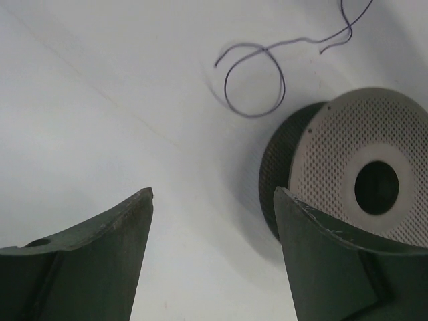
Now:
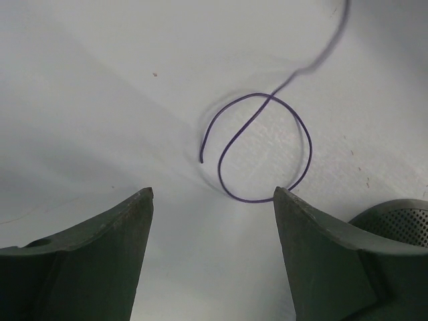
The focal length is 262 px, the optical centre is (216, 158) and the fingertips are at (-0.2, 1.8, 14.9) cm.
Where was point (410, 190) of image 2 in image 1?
[343, 91]
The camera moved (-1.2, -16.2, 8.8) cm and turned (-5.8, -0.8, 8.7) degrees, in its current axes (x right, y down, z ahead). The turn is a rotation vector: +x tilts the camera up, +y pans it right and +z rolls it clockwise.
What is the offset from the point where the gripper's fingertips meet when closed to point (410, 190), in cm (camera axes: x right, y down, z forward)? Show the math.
Same point in image 1: (343, 91)
Lens distortion: small
With the camera's turn undone = (343, 91) rotated by (5.8, 0.8, -8.7) degrees = (338, 42)
Shift in y = 42 − 190 = -148 px
Pixels from centre = 42 − 158 = -116 px
Depth = (focal length × move down − pixels from centre × move ahead) / shift = (262 × (-16.2) − (-116) × 8.8) / (-148) = (-4244.4 − (-1020.8)) / (-148) = -3223.6 / (-148) = 21.8 cm
Right of the camera ≈ 16.5 cm
Down from the camera ≈ 2.7 cm
From the fingertips = (right, down, depth) − fingertips = (16.5, 2.7, 21.8) − (-0.2, 1.8, 14.9) = (16.7, 0.9, 6.9) cm
Would the fingertips close on that exact spot? no
